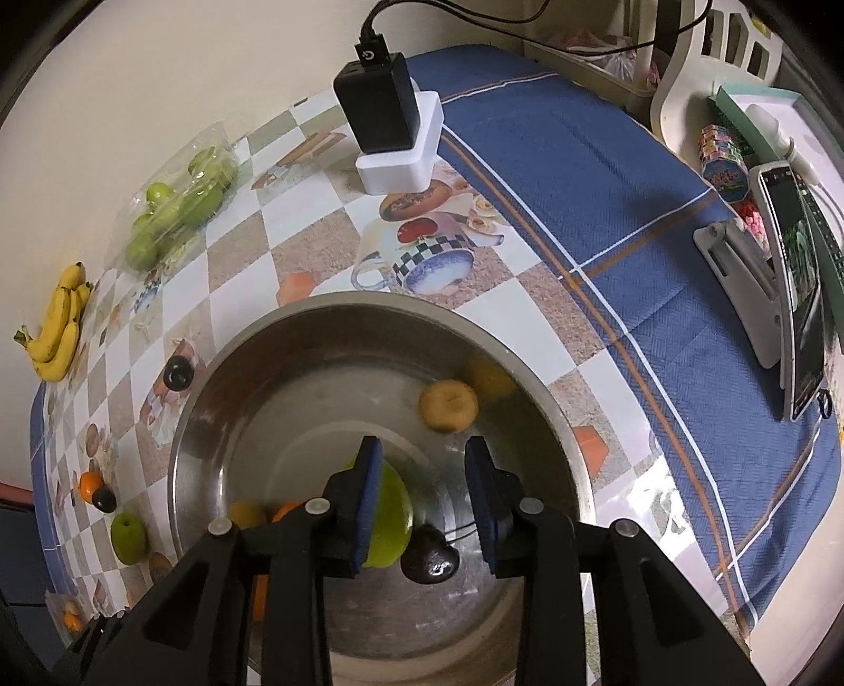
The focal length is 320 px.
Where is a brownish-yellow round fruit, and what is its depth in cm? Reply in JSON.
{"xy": [447, 403], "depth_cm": 15.0}
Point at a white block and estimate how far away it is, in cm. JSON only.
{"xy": [402, 170], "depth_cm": 19.0}
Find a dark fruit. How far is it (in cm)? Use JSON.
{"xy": [429, 561], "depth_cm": 12.5}
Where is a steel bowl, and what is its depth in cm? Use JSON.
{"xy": [283, 408], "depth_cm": 17.9}
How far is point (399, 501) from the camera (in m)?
0.127
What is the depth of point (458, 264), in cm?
18.4
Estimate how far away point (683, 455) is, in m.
0.127
